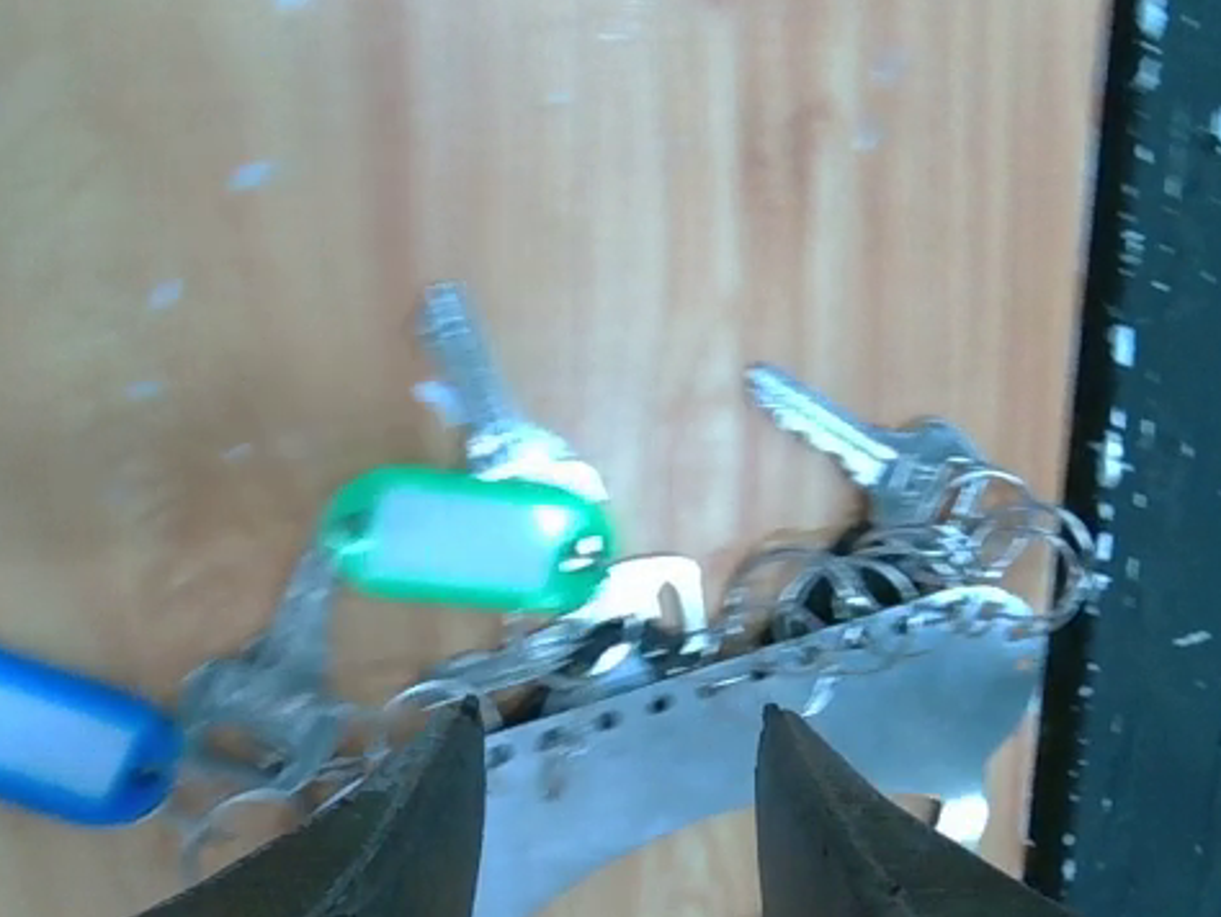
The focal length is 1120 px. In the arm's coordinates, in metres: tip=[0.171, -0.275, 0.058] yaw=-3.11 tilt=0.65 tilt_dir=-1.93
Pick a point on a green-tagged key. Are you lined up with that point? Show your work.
Green-tagged key: at (439, 537)
Spot straight below the gripper: (546, 619)
Offset right in the image ≈ -0.017 m
Offset up in the image ≈ 0.017 m
Image right, in the arm's axes = (cos(yaw), sin(yaw)) = (cos(-3.11), sin(-3.11)) = (-1.000, -0.032)
Image up, in the arm's axes = (-sin(yaw), cos(yaw)) = (0.032, -1.000)
Move = offset right · image right + offset up · image up = -0.017 · (-1.000, -0.032) + 0.017 · (0.032, -1.000) = (0.018, -0.016) m
New position = tip + move = (0.171, -0.275) + (0.018, -0.016) = (0.189, -0.291) m
Distance to move = √(0.018² + (-0.016)²) = 0.024 m
Lined up (within 0.02 m)? 0.024 ≥ 0.02, so no
